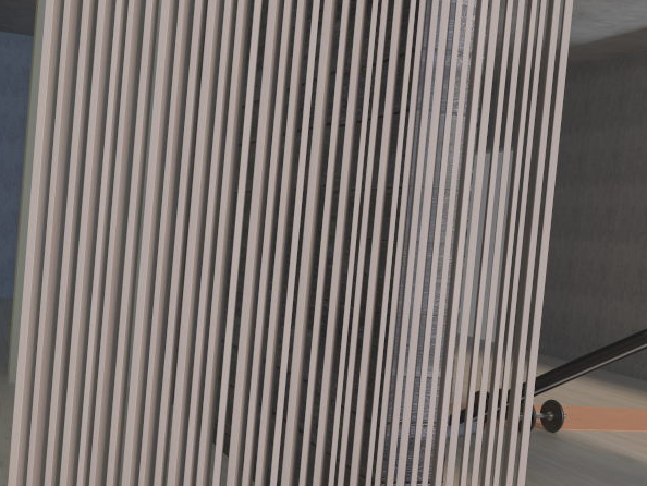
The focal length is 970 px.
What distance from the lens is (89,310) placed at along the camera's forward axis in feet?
5.98

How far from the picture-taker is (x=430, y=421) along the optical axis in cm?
205

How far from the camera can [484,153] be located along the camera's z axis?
207 centimetres

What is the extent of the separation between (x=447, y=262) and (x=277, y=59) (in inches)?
21.6

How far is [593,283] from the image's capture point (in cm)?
873

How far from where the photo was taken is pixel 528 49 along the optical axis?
6.88 feet

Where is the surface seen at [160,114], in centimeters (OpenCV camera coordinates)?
(-31, -24, 182)

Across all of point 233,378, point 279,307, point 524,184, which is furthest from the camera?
point 233,378

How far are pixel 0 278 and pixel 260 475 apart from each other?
8.80 meters

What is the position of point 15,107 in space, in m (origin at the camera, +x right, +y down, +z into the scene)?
(-3.23, -1.42, 10.08)

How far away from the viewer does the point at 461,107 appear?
204 cm

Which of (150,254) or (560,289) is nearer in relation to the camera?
(150,254)

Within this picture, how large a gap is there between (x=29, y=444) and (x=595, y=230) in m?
7.64

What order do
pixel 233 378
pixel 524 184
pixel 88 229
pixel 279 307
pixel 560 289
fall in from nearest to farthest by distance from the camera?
1. pixel 88 229
2. pixel 279 307
3. pixel 524 184
4. pixel 233 378
5. pixel 560 289

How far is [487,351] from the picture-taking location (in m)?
2.09

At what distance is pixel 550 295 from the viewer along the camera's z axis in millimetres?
9322

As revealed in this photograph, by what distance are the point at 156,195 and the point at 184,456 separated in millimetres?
520

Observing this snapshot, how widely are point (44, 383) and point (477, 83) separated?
1069mm

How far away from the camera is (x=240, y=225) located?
188 centimetres

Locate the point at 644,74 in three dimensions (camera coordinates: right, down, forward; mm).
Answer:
(2720, -1425, 8344)

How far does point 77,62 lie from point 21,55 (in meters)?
8.86

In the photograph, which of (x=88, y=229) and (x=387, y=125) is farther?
(x=387, y=125)

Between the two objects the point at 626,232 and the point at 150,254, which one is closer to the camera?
the point at 150,254
